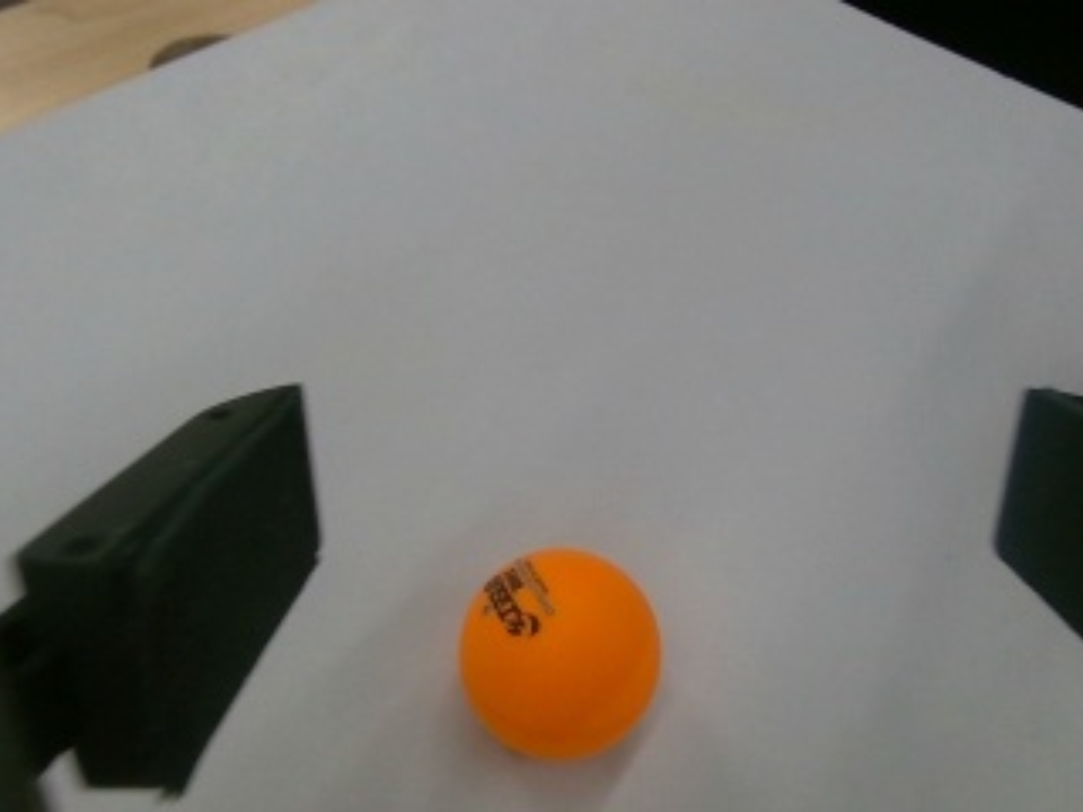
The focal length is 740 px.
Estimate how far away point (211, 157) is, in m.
0.24
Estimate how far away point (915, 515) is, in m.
0.20
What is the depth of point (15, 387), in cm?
18.6
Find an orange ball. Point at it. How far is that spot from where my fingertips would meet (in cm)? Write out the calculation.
Where the fingertips would meet: pixel (644, 419), depth ≈ 11.2 cm
Orange ball: pixel (560, 627), depth ≈ 13.1 cm
Forward = object depth - fingertip depth = 13.1 - 11.2 = 1.9 cm
Right of the fingertips ≈ -1.3 cm
Down from the fingertips ≈ 3.7 cm
Total distance = √(forward² + right² + down²) = √(1.9² + (-1.3)² + 3.7²) = 4.4 cm
